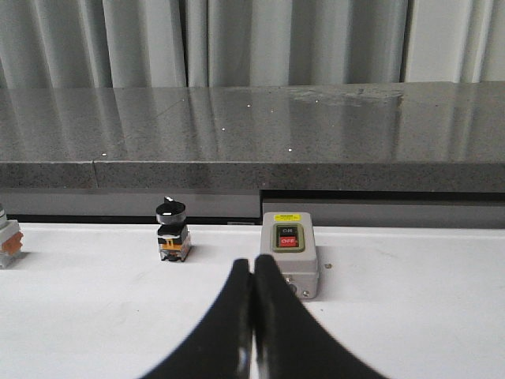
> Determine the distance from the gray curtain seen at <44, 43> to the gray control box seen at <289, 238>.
around 104 cm
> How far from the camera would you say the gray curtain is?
around 111 cm
